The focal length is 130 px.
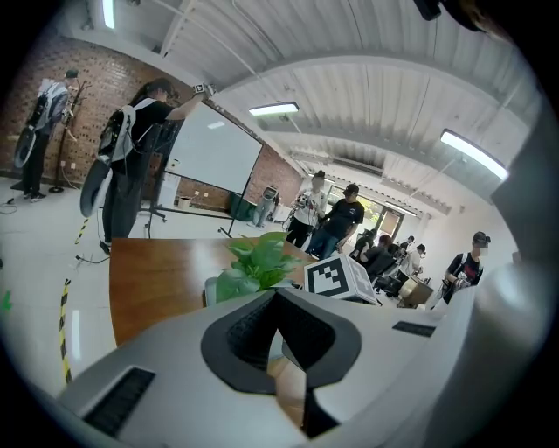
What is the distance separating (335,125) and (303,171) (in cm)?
278.2

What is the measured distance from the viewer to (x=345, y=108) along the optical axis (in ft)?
5.674

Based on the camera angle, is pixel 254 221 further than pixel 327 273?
Yes

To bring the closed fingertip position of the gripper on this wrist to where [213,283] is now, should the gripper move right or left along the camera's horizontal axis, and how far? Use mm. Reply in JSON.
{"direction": "left", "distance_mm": 187}

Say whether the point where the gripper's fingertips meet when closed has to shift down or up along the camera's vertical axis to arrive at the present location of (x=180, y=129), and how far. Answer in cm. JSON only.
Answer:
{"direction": "up", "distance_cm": 103.4}

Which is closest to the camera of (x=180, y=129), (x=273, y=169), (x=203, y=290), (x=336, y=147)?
(x=203, y=290)

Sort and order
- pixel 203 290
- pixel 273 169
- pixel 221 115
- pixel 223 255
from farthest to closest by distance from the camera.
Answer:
pixel 273 169
pixel 221 115
pixel 223 255
pixel 203 290

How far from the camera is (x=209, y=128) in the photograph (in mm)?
1267

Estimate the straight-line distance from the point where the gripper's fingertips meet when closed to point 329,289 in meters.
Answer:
0.067

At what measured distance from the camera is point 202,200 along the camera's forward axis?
2.963 m

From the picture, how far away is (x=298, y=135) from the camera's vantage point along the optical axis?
3289mm

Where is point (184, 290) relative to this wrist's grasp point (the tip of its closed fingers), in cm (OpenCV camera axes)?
(-23.6, 11.4, 15.5)

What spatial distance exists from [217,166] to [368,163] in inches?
146.37

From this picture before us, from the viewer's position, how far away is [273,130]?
3.294m

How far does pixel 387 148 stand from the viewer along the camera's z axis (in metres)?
1.883

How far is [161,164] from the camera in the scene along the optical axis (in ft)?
4.958

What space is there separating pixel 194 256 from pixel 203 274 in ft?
0.279

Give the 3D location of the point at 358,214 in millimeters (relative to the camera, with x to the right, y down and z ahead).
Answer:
(1111, -100, 1646)

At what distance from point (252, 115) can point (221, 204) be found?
257.2 centimetres

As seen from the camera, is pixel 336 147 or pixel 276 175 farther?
pixel 276 175

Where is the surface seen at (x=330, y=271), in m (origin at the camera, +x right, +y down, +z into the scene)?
(0.068, 0.064, 0.158)

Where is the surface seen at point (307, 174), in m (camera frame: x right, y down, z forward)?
(1.197, -1.931, 5.121)

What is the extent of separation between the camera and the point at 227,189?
6.009ft

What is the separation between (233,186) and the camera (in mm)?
1895

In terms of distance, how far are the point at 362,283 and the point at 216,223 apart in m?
2.874

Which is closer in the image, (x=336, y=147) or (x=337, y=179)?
(x=336, y=147)

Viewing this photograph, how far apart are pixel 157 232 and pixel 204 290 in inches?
72.64
